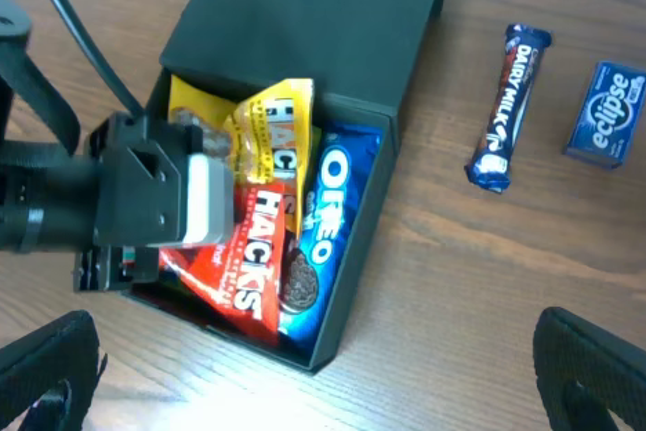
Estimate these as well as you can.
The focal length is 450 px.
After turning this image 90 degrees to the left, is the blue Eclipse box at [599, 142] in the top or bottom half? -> top
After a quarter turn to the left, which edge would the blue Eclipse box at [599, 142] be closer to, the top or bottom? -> top
